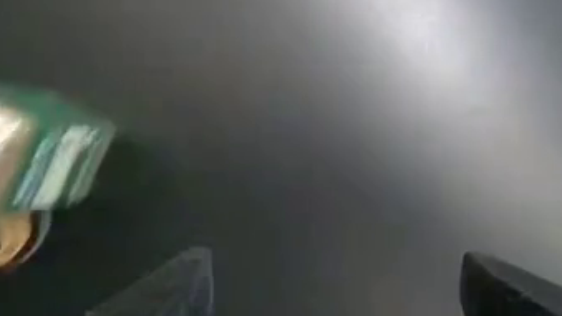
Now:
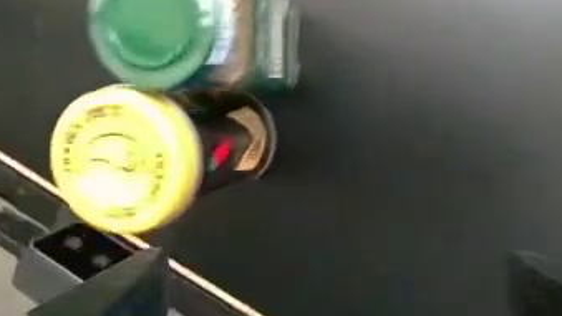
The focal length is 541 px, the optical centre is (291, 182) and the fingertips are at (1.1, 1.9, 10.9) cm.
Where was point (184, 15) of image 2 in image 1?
out of view
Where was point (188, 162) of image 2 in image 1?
out of view
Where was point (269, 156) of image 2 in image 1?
[30, 251]
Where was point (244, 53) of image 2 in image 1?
out of view
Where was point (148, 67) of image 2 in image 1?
out of view
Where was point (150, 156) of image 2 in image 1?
out of view
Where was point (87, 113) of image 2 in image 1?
out of view
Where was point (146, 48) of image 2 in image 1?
out of view
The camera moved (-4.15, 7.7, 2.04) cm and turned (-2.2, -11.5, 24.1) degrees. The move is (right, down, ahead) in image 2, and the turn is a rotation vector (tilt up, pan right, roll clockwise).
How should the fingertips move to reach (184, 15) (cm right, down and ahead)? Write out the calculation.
In image 1: out of view, so can't triangulate
Estimated depth: about 16.1 cm
Right of the camera = (x - centre x) * depth / focal length = (184 - 291) * 16.1 / 541 = -3.2 cm
Down from the camera = (y - centre y) * depth / focal length = (15 - 182) * 16.1 / 541 = -5.0 cm
From the fingertips = (right, down, depth) - fingertips = (-3.2, -5.0, 16.1) - (1.1, 1.9, 10.9) = (-4.3, -6.9, 5.2) cm
Between the fingers? no
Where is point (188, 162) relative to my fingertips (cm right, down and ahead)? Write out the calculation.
In image 1: out of view, so can't triangulate
Estimated depth: about 17.3 cm
Right of the camera = (x - centre x) * depth / focal length = (188 - 291) * 17.3 / 541 = -3.3 cm
Down from the camera = (y - centre y) * depth / focal length = (162 - 182) * 17.3 / 541 = -0.6 cm
From the fingertips = (right, down, depth) - fingertips = (-3.3, -0.6, 17.3) - (1.1, 1.9, 10.9) = (-4.4, -2.5, 6.4) cm
Between the fingers? no
